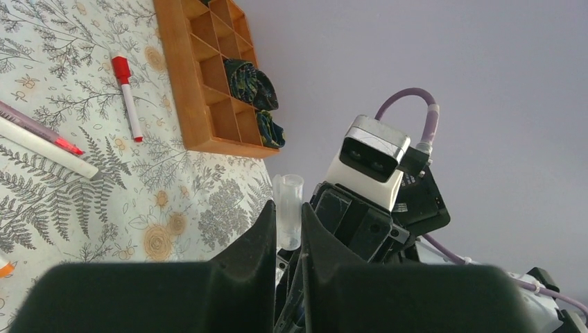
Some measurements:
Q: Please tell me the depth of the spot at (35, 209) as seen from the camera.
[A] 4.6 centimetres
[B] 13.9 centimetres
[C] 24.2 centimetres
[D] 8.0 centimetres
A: [C] 24.2 centimetres
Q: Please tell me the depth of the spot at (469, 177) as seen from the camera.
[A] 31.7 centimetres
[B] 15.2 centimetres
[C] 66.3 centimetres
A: [C] 66.3 centimetres
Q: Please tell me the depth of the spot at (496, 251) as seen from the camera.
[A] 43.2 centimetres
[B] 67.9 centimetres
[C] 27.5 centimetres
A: [B] 67.9 centimetres
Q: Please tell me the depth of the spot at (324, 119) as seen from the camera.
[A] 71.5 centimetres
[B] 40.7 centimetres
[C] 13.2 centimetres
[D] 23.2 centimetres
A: [A] 71.5 centimetres
